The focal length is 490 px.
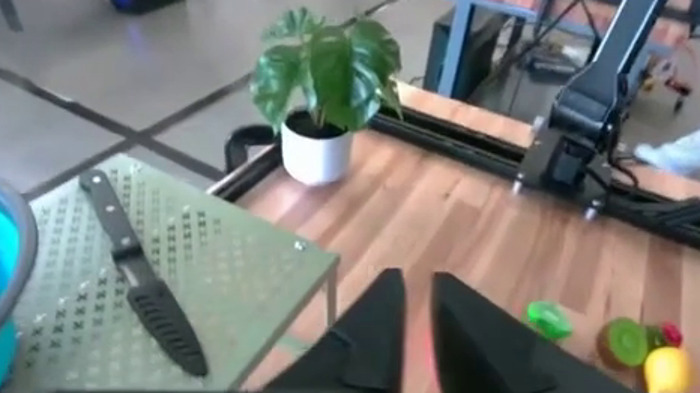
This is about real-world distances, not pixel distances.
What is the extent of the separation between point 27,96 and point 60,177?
853 millimetres

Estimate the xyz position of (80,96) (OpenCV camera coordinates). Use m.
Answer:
(-1.497, -0.553, 2.777)

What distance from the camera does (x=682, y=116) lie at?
2.987m

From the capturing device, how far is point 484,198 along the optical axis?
69.4cm

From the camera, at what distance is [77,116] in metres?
2.625

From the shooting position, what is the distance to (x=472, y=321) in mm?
78

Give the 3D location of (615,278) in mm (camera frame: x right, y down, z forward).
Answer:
(330, 102, 584)

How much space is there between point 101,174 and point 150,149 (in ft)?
7.154

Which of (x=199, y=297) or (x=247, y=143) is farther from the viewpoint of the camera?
(x=247, y=143)

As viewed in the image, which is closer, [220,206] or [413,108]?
[220,206]

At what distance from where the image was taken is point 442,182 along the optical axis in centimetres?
72.0

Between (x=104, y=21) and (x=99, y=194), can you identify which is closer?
(x=99, y=194)

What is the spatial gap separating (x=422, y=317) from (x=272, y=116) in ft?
0.920

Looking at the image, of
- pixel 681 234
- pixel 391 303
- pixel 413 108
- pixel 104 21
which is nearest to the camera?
pixel 391 303

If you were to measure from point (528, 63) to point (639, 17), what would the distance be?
2.402 metres

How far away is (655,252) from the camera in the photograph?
2.059 ft

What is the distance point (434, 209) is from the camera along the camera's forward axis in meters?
0.667

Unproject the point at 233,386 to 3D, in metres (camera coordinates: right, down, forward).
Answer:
(-0.068, 0.112, 0.284)

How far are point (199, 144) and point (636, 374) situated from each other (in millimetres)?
2321

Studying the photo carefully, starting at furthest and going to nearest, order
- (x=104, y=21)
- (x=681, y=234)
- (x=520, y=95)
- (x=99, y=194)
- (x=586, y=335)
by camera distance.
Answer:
(x=104, y=21) → (x=520, y=95) → (x=681, y=234) → (x=586, y=335) → (x=99, y=194)

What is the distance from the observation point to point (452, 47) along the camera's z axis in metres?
1.870

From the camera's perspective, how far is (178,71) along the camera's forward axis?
123.23 inches

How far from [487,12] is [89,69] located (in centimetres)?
239.0
